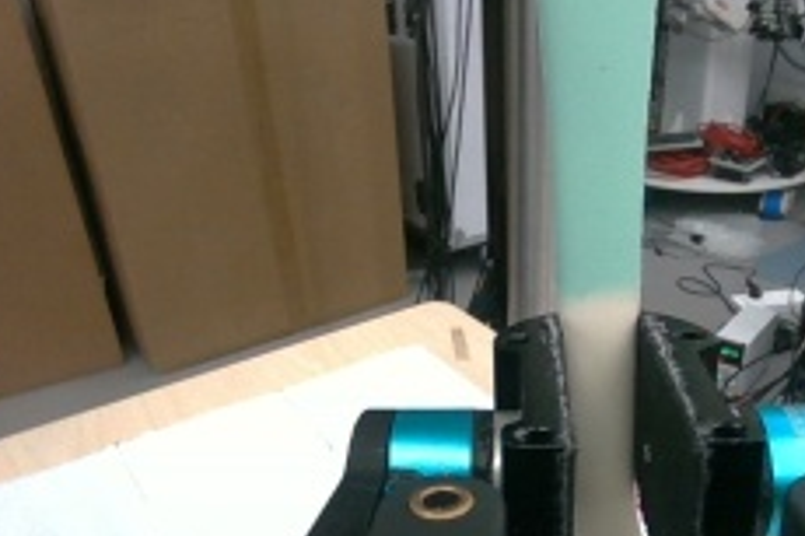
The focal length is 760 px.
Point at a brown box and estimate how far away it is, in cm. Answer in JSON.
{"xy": [225, 78], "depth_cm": 174.8}
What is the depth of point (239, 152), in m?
1.830
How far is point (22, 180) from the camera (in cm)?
163.4
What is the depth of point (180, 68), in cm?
168.1
